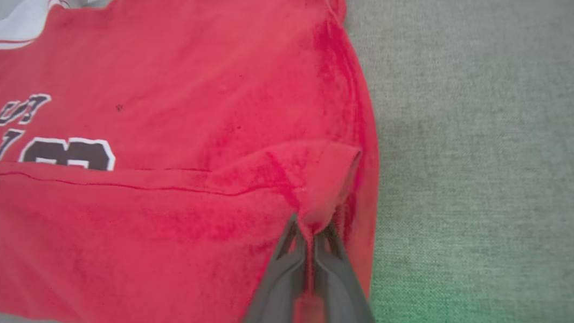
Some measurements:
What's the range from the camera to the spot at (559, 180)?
About 96 millimeters.
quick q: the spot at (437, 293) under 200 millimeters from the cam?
Yes.
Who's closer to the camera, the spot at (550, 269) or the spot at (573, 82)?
The spot at (550, 269).
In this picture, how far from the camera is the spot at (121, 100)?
About 169 millimeters.
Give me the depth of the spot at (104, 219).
About 134 millimeters.
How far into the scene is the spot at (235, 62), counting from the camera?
About 152 millimeters.
